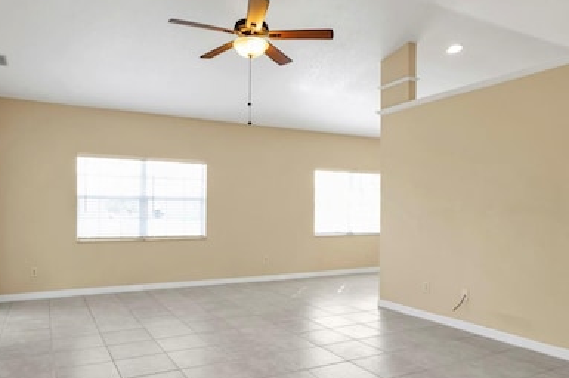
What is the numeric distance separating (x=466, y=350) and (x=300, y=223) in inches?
178

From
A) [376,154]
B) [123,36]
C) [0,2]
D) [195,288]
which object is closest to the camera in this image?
[0,2]

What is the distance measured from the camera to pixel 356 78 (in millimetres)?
5991

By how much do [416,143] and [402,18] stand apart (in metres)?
1.41

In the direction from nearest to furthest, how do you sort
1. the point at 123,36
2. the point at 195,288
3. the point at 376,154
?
the point at 123,36 < the point at 195,288 < the point at 376,154

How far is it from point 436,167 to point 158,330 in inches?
140

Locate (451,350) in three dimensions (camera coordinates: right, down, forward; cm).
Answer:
(150, 148, 381)

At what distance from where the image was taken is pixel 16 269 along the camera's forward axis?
5599 mm

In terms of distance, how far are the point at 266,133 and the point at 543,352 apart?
543 cm

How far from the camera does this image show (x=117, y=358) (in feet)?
11.3

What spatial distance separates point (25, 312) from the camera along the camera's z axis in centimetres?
493

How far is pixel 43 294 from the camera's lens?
5.73m

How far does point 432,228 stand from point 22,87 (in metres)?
5.43

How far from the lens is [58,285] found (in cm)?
584

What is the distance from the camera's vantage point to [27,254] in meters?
5.67

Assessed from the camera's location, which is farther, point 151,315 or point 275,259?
point 275,259

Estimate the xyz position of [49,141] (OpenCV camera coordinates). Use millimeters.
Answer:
(-3406, -683, 5947)

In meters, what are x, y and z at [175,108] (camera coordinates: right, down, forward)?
(-1.72, -1.24, 6.56)

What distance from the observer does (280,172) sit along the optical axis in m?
7.92

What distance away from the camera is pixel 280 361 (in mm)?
3442

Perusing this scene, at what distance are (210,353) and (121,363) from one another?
0.75 meters

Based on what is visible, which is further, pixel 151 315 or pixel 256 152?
pixel 256 152

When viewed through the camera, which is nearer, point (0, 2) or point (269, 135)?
point (0, 2)
